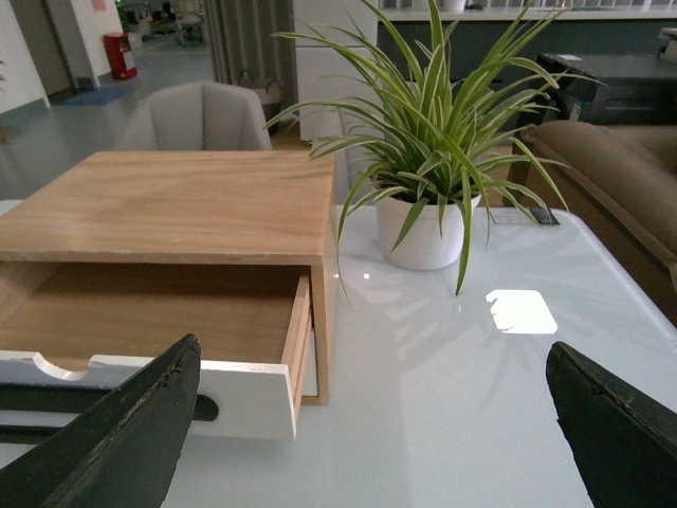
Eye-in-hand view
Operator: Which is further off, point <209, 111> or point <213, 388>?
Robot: Point <209, 111>
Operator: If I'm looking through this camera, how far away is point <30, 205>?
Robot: 46 centimeters
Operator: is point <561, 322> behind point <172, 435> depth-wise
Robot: Yes
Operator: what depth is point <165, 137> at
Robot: 119 centimeters
